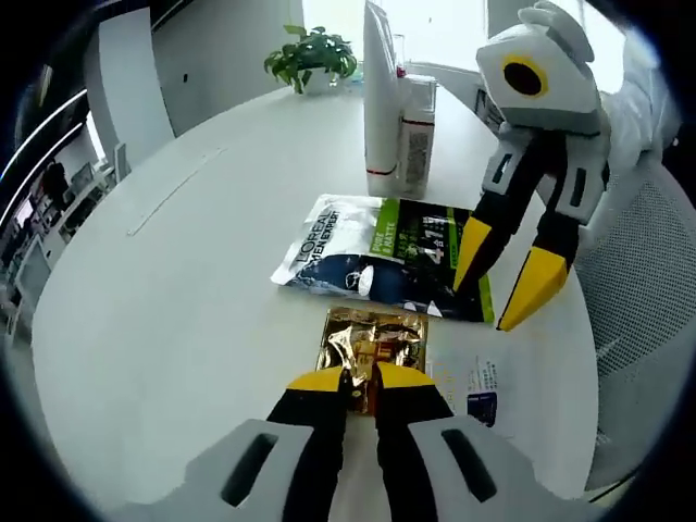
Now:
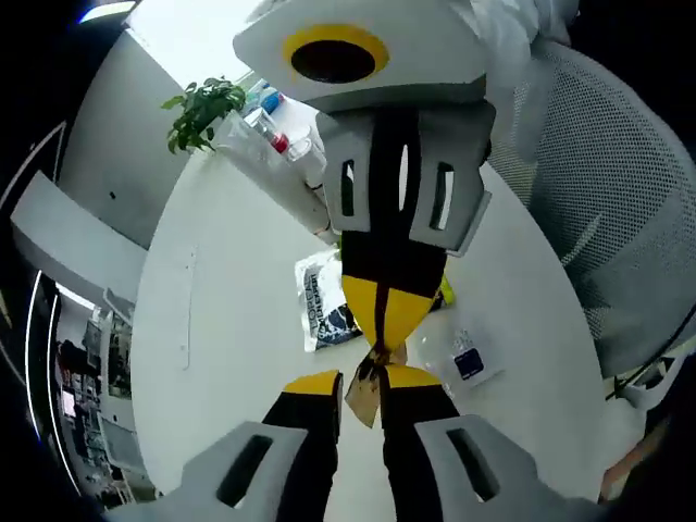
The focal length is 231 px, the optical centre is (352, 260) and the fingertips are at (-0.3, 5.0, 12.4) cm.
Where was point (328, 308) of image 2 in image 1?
[332, 249]
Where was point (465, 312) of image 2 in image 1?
[499, 344]
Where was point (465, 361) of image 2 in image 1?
[479, 404]
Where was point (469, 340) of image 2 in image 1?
[493, 381]
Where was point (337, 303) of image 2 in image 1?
[346, 249]
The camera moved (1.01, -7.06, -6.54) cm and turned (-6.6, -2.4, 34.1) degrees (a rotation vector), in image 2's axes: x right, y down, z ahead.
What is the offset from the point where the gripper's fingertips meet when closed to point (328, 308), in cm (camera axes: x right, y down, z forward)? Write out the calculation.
Match in image 1: (332, 249)
Lens distortion: small
Without the rotation = (332, 249) rotated by (6.6, 2.4, -34.1) degrees = (331, 234)
Shift in y = 234 - 308 = -74 px
Pixels from centre = 234 - 260 = -26 px
Depth = (focal length * move down - pixels from centre * move ahead) / shift = (231 * (-7.06) - (-26) * (-6.54)) / (-74) = (-1630.86 - 170.04) / (-74) = -1800.9 / (-74) = 24.3 cm
Right of the camera = (x - centre x) * depth / focal length = (328 - 352) * 24.3 / 231 = -2.5 cm
Down from the camera = (y - centre y) * depth / focal length = (308 - 260) * 24.3 / 231 = 5.0 cm
From the fingertips = (right, down, depth) - fingertips = (-2.5, 5.0, 24.3) - (-0.3, 5.0, 12.4) = (-2.2, 0.0, 11.9) cm
If I closed now, would that point be between the fingertips? no
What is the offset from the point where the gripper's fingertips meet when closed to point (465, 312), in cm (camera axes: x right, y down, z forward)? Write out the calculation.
Match in image 1: (499, 344)
Lens distortion: too large to triangulate
Estimated depth ≈ 18.6 cm
Right of the camera ≈ 10.2 cm
Down from the camera ≈ 4.7 cm
From the fingertips = (right, down, depth) - fingertips = (10.2, 4.7, 18.6) - (-0.3, 5.0, 12.4) = (10.5, -0.3, 6.2) cm
If I closed now, would that point be between the fingertips? no
